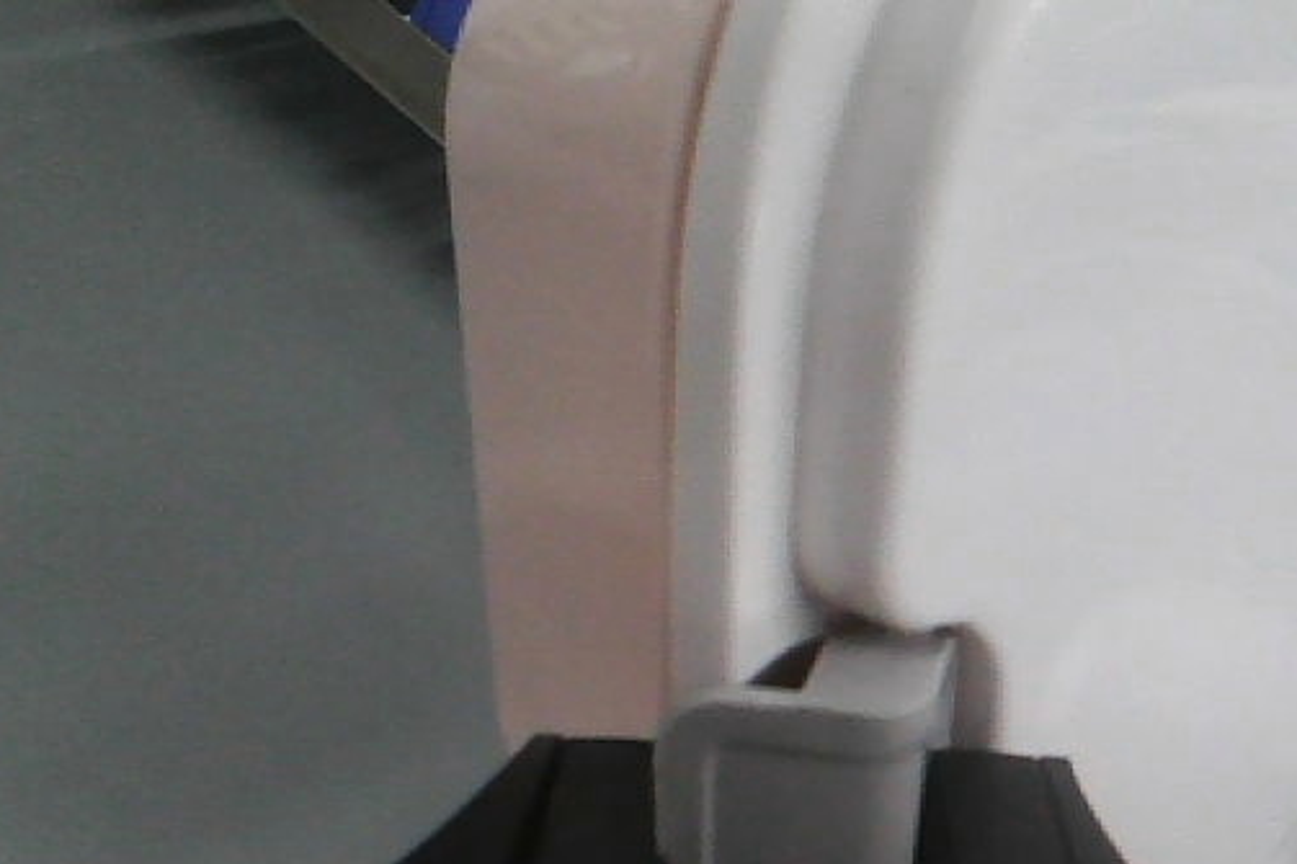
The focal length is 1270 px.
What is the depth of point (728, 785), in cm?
9.8
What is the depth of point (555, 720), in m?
0.131
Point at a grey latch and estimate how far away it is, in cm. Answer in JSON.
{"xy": [787, 785], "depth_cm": 9.7}
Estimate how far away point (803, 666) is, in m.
0.110
